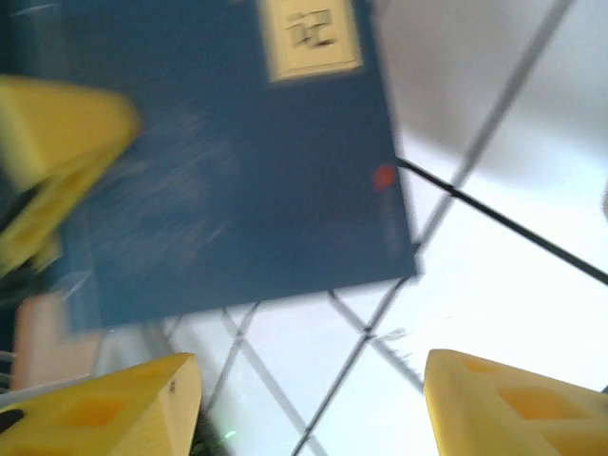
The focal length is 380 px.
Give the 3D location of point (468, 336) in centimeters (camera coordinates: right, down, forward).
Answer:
(8.3, 5.3, 18.7)

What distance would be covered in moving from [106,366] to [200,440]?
1.023 ft

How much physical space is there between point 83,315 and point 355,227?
0.098 metres

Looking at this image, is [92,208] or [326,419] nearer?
[92,208]

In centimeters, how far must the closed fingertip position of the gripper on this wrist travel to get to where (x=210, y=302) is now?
5.0

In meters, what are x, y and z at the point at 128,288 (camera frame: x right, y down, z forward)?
(-0.060, 0.019, 0.128)

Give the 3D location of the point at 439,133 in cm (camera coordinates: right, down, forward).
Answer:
(7.2, -5.2, 19.8)

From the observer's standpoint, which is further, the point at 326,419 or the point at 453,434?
the point at 326,419

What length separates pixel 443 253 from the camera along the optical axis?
197 millimetres

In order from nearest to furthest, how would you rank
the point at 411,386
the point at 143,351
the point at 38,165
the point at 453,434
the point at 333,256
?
the point at 453,434 → the point at 38,165 → the point at 333,256 → the point at 411,386 → the point at 143,351

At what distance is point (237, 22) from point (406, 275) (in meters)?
0.105

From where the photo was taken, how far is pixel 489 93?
17.9 cm

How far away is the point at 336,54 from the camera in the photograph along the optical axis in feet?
0.426

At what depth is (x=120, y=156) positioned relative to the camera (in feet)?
0.421

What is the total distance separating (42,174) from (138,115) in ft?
0.124

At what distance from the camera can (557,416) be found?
0.066 meters

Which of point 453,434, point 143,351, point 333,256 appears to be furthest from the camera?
point 143,351

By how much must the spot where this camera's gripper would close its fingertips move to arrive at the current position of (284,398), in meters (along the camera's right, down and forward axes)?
(-0.017, 0.093, 0.194)

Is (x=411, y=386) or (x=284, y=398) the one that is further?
(x=284, y=398)

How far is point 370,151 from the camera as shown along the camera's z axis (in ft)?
0.425

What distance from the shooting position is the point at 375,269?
12.9cm

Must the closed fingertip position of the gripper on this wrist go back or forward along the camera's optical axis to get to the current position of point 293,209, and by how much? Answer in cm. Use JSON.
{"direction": "forward", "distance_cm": 3.6}

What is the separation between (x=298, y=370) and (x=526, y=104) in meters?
0.219

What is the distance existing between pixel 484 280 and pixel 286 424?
0.625 feet

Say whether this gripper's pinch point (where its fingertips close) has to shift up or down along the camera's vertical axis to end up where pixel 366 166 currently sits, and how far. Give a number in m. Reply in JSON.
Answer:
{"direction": "up", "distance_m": 0.057}

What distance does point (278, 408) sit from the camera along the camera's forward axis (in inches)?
11.49

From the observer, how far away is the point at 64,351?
0.591m
